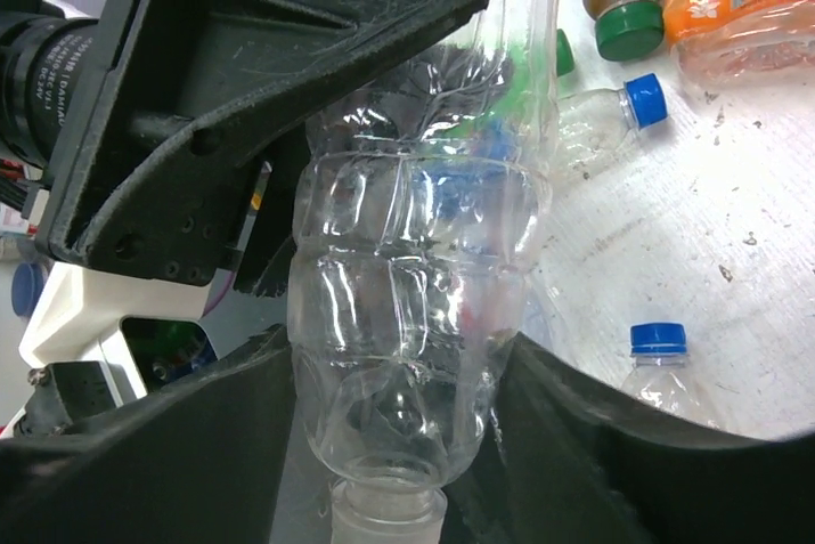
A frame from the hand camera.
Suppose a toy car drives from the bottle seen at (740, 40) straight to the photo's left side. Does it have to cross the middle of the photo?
yes

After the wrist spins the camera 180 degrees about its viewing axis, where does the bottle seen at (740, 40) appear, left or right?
left

